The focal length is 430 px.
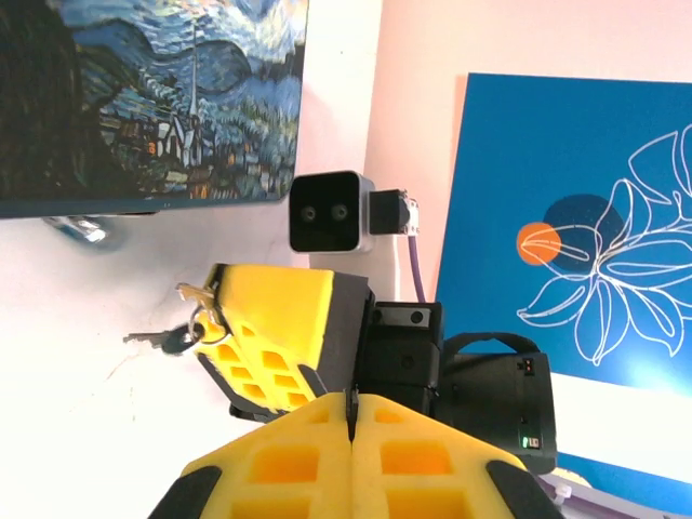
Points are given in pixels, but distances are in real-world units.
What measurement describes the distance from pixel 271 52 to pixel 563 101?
1.838ft

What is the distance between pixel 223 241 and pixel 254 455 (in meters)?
0.226

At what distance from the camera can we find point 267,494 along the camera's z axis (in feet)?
0.191

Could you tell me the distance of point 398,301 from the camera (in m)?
0.225

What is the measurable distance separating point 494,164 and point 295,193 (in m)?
0.475

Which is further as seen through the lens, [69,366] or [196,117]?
[69,366]

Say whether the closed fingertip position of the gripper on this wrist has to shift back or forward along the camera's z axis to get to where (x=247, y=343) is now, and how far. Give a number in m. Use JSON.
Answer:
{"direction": "forward", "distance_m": 0.044}

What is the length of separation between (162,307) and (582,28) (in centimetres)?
63.4

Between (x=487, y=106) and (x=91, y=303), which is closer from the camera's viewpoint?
(x=91, y=303)

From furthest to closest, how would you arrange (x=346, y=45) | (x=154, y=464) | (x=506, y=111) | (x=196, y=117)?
(x=506, y=111) > (x=346, y=45) > (x=154, y=464) > (x=196, y=117)

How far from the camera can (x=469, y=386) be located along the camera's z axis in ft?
0.748

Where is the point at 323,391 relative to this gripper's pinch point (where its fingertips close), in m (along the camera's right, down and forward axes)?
(-0.009, 0.011, 0.052)

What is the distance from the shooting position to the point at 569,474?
61.1 cm

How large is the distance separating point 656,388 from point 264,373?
663 mm

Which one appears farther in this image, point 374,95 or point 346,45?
point 374,95

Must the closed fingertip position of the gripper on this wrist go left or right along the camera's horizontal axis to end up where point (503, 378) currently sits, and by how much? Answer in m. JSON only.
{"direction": "right", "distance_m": 0.083}

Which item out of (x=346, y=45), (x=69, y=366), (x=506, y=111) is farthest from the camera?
(x=506, y=111)

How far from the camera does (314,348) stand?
0.453ft

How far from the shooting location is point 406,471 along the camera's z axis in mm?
73

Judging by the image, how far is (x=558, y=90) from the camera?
584mm

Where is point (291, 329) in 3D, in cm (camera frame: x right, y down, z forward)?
(-1.8, 2.2, 13.6)

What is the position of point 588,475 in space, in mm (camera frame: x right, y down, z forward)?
(366, 327, 636)

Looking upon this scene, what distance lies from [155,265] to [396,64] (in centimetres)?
53.8

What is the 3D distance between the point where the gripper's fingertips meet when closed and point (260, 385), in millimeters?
68

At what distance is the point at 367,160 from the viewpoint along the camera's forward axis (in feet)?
2.180

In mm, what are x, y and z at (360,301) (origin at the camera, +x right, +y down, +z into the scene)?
(6, 17, 176)

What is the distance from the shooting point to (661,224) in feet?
1.870
